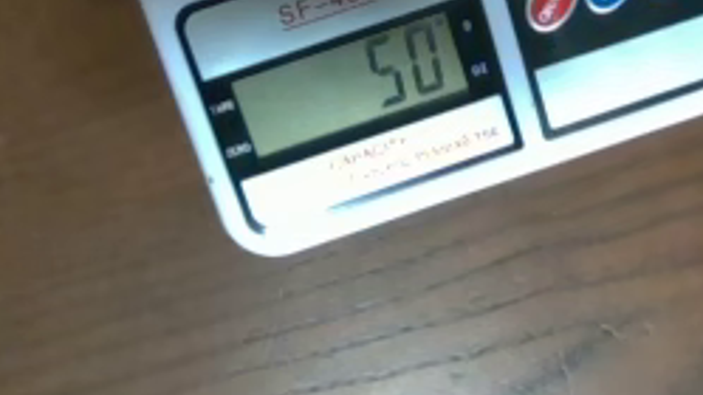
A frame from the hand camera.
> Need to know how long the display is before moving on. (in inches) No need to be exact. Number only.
2
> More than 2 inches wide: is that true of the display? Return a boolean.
false
